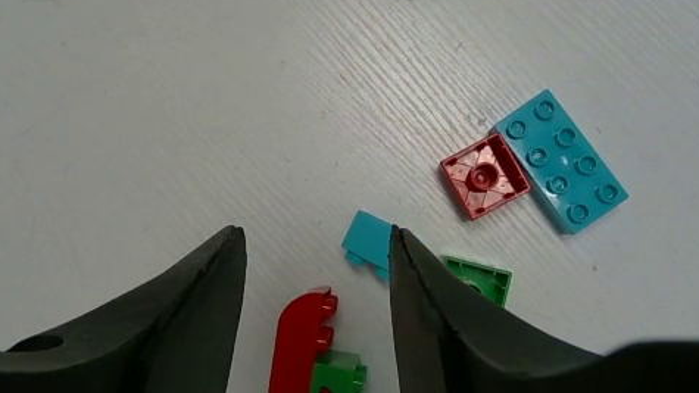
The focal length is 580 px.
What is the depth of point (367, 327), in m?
0.292
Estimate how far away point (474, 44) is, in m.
0.298
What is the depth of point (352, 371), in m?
0.263
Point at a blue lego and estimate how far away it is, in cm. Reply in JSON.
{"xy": [577, 187], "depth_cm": 26.8}
